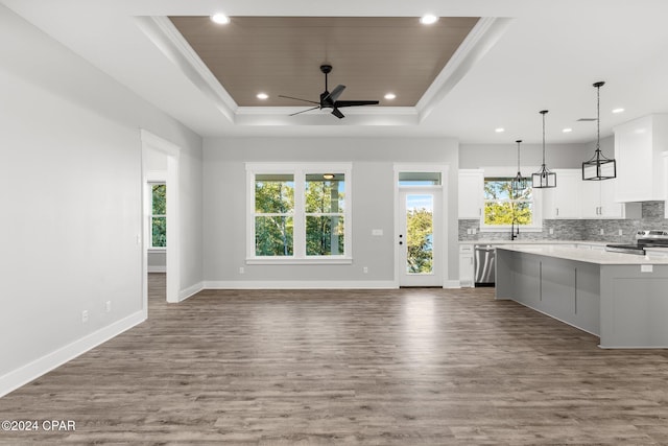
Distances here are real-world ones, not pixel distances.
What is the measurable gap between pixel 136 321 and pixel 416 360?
3468 millimetres

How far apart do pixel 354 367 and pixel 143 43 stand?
3.49 meters

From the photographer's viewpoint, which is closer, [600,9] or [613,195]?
[600,9]

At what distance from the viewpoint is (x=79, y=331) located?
3523 mm

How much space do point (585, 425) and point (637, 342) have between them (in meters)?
2.02

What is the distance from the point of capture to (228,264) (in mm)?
6992

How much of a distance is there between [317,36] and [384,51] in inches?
31.7

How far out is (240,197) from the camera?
698cm

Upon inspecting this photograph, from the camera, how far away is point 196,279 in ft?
21.9

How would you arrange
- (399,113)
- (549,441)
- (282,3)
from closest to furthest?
(549,441) → (282,3) → (399,113)

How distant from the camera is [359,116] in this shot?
20.3 feet

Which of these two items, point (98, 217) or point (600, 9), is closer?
point (600, 9)

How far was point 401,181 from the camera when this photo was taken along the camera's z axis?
7.14 metres

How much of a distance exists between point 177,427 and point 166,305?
12.4 feet

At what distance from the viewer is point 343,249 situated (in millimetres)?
7055

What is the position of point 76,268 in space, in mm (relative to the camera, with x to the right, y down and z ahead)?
(-2465, 440, 3480)

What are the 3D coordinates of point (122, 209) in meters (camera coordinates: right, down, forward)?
(-2.49, -0.16, 4.27)

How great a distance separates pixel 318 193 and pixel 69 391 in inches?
198

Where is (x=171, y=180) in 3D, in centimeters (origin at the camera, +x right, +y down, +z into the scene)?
(-262, -69, 586)

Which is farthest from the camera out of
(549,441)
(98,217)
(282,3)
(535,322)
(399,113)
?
(399,113)

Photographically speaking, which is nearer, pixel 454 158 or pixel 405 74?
pixel 405 74

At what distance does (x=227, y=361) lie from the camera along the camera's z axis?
332 centimetres

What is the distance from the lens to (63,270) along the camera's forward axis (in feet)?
10.9
